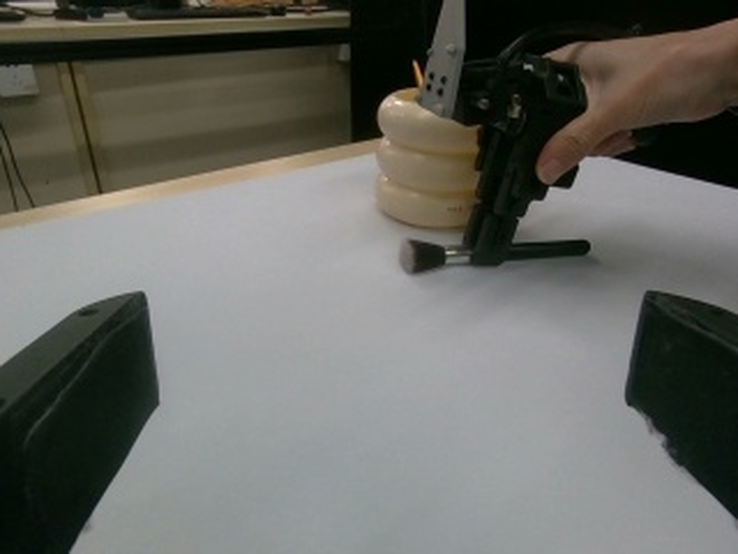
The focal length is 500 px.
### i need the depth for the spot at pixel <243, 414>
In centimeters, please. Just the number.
23.7

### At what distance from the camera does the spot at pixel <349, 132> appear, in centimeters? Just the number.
203.1

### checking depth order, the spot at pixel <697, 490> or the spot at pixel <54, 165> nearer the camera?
spot at pixel <697, 490>

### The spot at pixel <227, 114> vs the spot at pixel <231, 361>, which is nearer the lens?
spot at pixel <231, 361>

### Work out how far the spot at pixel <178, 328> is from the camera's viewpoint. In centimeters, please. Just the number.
29.0

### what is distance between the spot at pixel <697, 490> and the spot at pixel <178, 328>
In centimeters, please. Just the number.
26.7

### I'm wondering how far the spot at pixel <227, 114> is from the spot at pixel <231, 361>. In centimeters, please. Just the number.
155.2

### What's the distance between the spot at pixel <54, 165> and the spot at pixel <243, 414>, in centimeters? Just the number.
142.8

